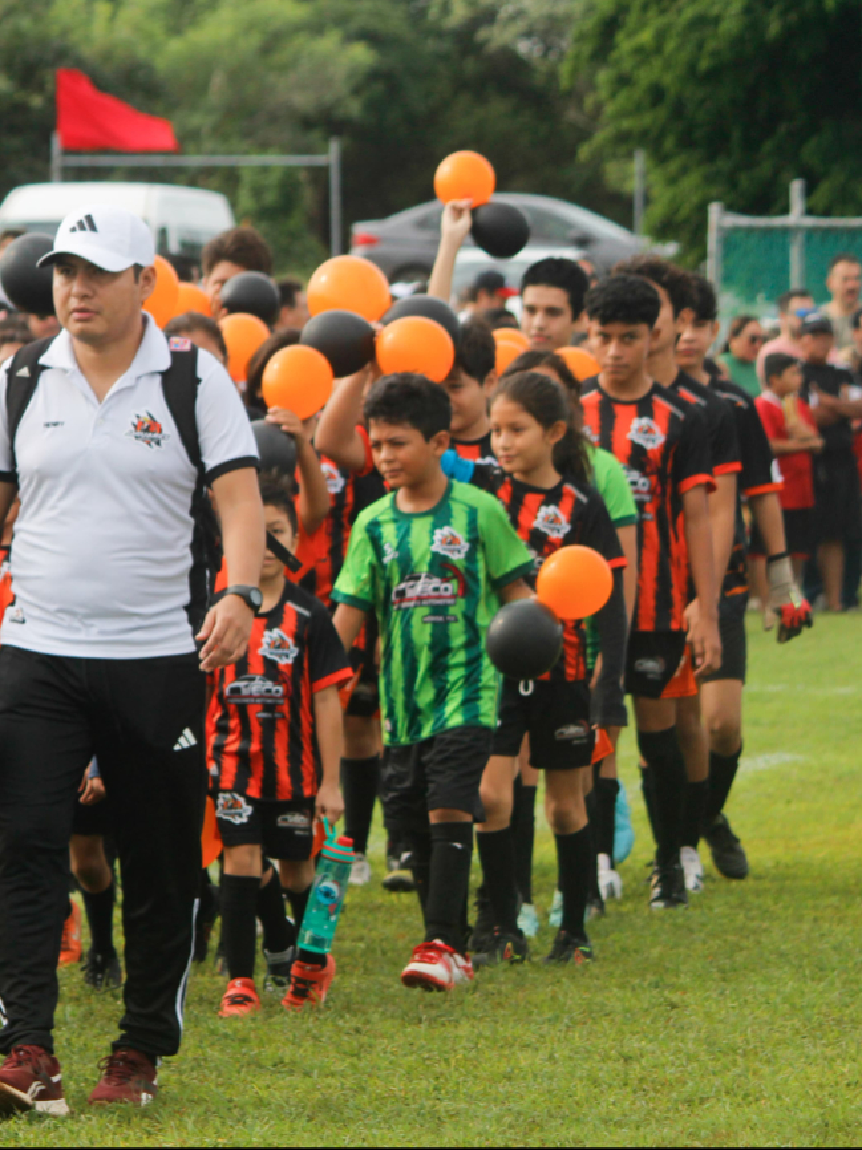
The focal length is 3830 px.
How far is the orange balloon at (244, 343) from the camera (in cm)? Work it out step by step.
Edges: (243, 313), (243, 380)
True span ≈ 30.7 cm
Span in pixels = 380 − 313 = 67 px
Depth = focal length × true span ÷ span in pixels = 3830 × 30.7 ÷ 67 = 1754.9 cm
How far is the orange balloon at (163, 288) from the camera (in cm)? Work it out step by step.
Edges: (171, 264), (156, 324)
True span ≈ 28.0 cm
Span in pixels = √((171 − 156)² + (324 − 264)²) = 62 px
Depth = focal length × true span ÷ span in pixels = 3830 × 28.0 ÷ 62 = 1729.7 cm
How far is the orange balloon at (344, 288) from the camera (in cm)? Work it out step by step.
Edges: (306, 296), (391, 296)
True span ≈ 37.2 cm
Span in pixels = 391 − 306 = 85 px
Depth = focal length × true span ÷ span in pixels = 3830 × 37.2 ÷ 85 = 1676.2 cm
